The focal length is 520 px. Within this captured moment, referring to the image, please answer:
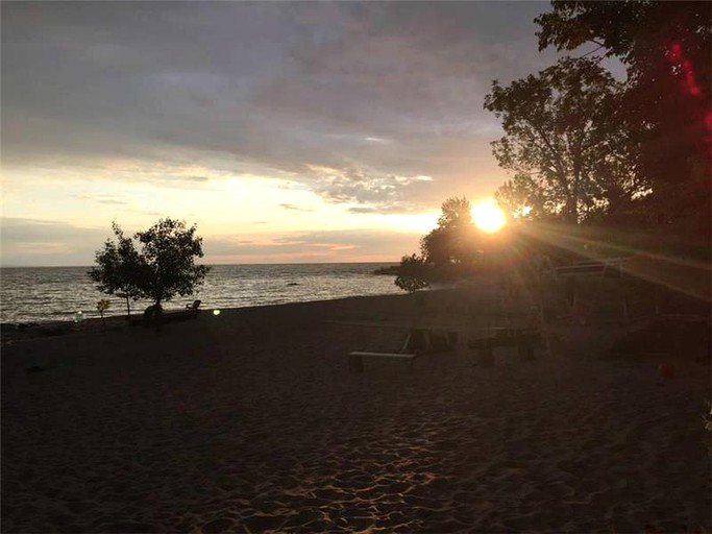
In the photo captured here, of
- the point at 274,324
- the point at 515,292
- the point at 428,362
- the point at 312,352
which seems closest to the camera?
the point at 428,362

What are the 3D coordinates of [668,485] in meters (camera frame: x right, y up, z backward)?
(3.55, -2.48, -5.89)

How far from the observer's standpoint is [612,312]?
24953 millimetres

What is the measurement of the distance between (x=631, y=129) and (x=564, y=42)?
9.40 ft

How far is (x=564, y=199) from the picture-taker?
29.3 meters

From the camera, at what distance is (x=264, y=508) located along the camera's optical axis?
593 cm

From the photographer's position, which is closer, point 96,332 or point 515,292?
point 96,332

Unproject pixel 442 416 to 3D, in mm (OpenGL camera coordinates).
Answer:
(1543, -2668, -9250)

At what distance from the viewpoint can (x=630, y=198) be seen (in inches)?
608

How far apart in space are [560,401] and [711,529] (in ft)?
17.0

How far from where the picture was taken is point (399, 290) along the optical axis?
72375 mm

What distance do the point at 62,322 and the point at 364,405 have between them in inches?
1458

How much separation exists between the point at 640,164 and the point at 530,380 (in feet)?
17.0

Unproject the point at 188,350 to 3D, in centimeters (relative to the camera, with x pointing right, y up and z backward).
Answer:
(-630, -315, -1948)

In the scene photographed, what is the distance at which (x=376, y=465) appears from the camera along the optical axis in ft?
23.1

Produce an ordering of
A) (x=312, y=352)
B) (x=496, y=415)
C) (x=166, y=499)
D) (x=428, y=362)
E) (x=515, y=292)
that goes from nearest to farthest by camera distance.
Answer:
1. (x=166, y=499)
2. (x=496, y=415)
3. (x=428, y=362)
4. (x=312, y=352)
5. (x=515, y=292)

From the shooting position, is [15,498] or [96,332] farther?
[96,332]

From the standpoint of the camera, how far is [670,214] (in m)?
8.77

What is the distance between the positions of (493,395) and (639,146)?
5.70 m

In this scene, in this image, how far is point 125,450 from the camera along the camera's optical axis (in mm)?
8219

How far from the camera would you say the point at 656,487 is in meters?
5.85

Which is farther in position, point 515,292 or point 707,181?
point 515,292

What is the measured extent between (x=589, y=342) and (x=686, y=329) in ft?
11.9
